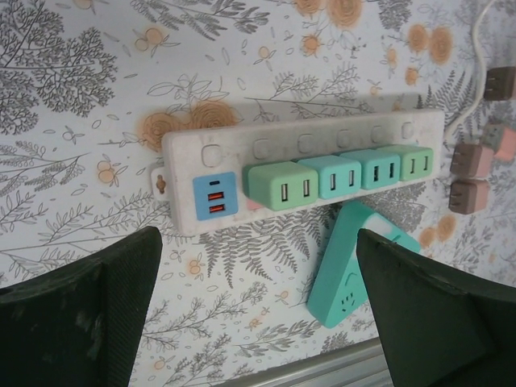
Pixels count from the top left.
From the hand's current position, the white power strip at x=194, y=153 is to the left.
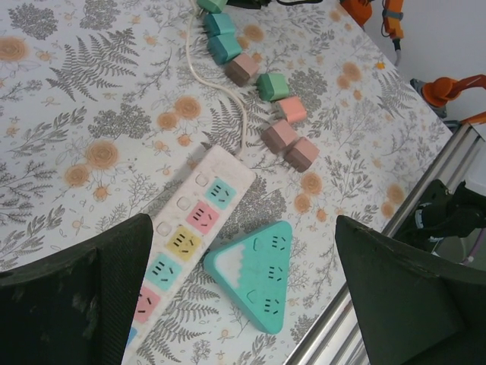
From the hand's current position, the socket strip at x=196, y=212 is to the left.
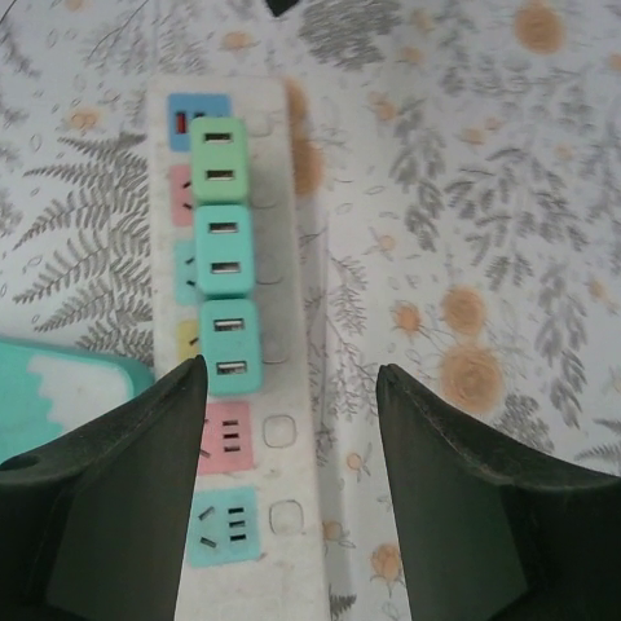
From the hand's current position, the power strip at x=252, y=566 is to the left.
